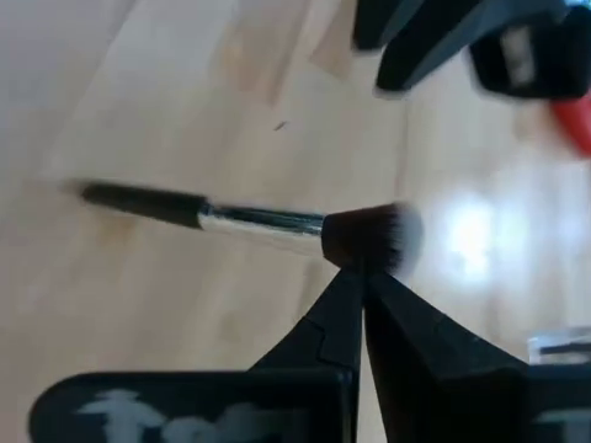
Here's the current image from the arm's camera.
Question: Between the surface at (41,231) and the surface at (221,112), what's closest to the camera? Tell me briefly.
Answer: The surface at (41,231), by the look of it.

Question: Is the surface at (475,281) more than 10 cm from where the picture was taken? Write 1 for yes and 0 for no.
Answer: 1

Question: Does the surface at (328,233) appear deeper in the image than the surface at (170,153)? Write 1 for yes and 0 for no.
Answer: 0

Question: Estimate depth: the surface at (137,158). [cm] Round it. Tell me briefly.
Answer: 19 cm from the camera.

